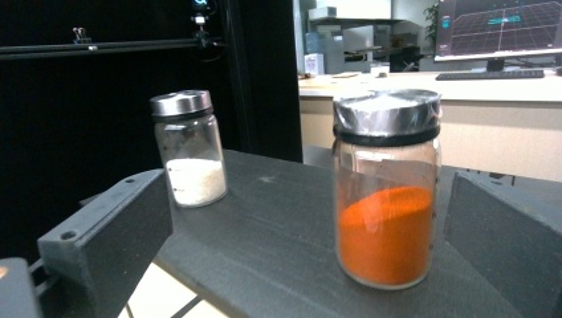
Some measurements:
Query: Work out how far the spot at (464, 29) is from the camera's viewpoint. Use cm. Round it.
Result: 151 centimeters.
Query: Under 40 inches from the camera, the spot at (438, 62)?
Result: No.
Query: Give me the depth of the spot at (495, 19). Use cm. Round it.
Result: 141 centimeters.
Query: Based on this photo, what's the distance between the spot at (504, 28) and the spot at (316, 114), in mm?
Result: 1039 millimeters.
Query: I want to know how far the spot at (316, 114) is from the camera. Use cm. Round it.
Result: 184 centimeters.
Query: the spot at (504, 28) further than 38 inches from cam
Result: Yes.
